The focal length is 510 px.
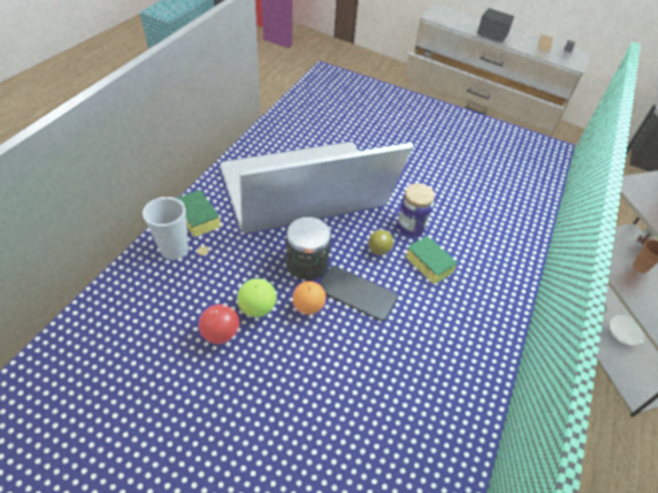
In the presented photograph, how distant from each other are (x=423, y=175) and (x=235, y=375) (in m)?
0.67

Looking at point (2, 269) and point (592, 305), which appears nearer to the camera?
point (592, 305)

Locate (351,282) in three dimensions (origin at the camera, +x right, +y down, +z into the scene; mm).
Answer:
(45, 72, 1007)

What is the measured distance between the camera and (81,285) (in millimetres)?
1311

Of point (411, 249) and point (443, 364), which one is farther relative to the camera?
point (411, 249)

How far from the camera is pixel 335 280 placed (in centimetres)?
100.9

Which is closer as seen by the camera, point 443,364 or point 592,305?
point 592,305

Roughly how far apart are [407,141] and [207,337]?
0.75 metres

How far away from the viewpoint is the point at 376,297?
3.238 feet

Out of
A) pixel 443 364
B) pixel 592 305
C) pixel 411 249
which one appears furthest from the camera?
pixel 411 249

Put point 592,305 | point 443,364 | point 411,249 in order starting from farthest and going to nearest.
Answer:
point 411,249, point 443,364, point 592,305

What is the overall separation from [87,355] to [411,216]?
657 millimetres

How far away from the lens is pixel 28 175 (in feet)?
3.45

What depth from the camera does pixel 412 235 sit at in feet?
3.61

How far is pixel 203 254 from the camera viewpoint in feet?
3.42

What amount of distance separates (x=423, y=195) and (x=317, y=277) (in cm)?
27.8

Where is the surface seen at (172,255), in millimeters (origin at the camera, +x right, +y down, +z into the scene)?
(-307, 19, 1020)

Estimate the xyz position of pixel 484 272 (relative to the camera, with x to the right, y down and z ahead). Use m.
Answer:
(0.329, 0.054, 1.056)

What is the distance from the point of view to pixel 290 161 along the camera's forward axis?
1.23m

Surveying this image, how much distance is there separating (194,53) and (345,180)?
2.141ft

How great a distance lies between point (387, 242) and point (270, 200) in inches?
9.79

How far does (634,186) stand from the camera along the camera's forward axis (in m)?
1.76

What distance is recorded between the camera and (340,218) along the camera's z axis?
3.722 feet
